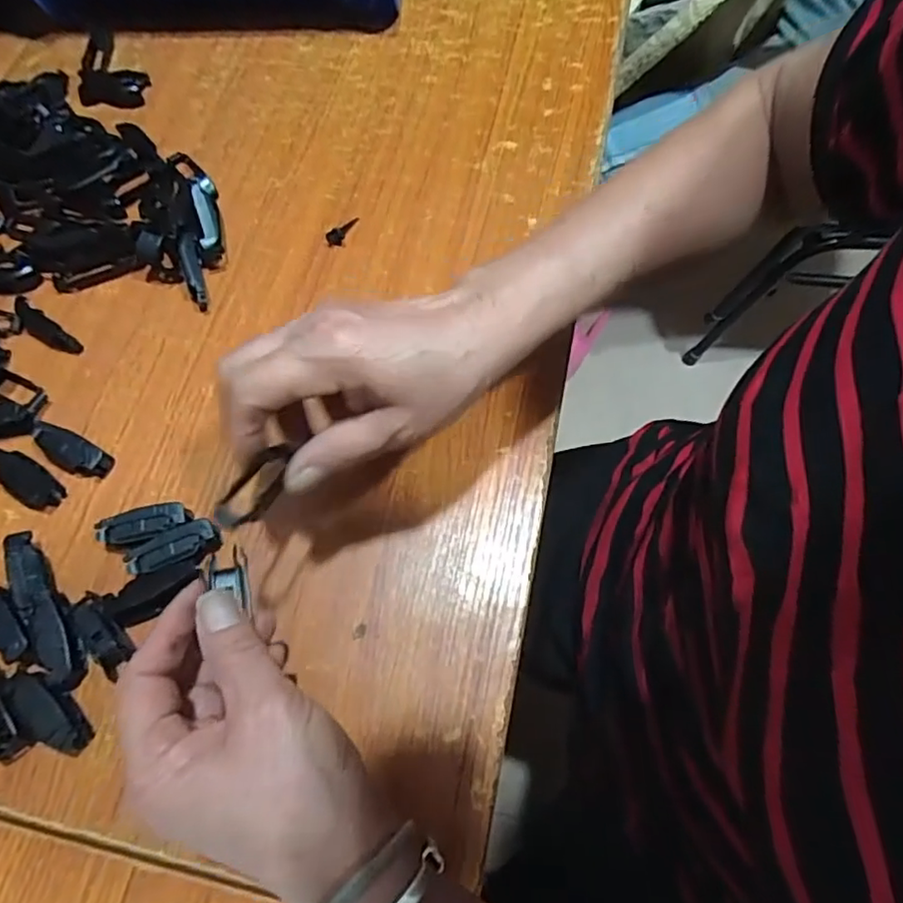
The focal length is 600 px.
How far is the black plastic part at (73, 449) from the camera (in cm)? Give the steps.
Edge pixels: (33, 430), (108, 473)
True span ≈ 5.2 cm
Apparent span = √((108 − 33)² + (473 − 430)²) = 86 px
Distance from the camera = focal length × true span / apparent span = 600 × 5.2 / 86 = 36.3 cm
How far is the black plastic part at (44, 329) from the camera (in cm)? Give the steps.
Edge pixels: (14, 303), (80, 354)
True span ≈ 5.6 cm
Apparent span = √((80 − 14)² + (354 − 303)²) = 83 px
Distance from the camera = focal length × true span / apparent span = 600 × 5.6 / 83 = 40.5 cm
